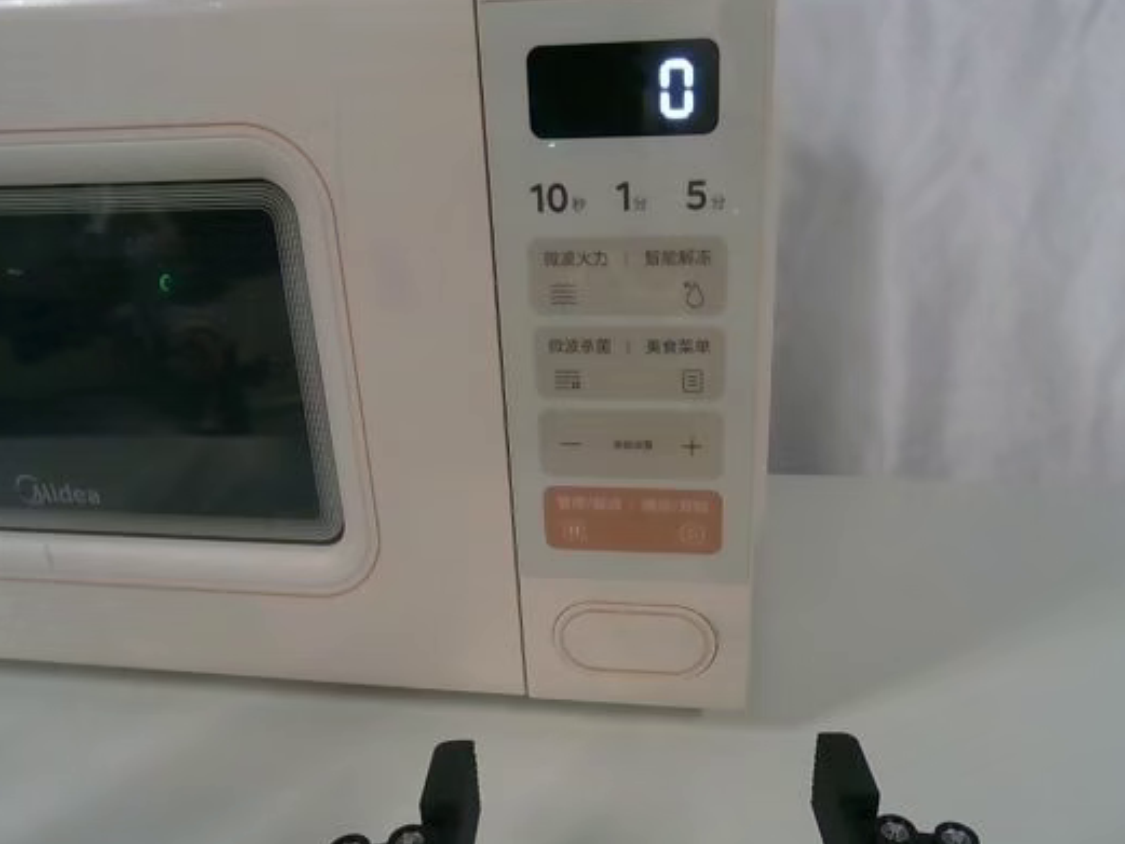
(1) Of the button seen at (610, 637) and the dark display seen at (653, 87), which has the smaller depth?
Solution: dark display
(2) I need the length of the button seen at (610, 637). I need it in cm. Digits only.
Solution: 5.6
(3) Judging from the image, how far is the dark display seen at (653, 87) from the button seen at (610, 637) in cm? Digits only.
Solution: 17.7
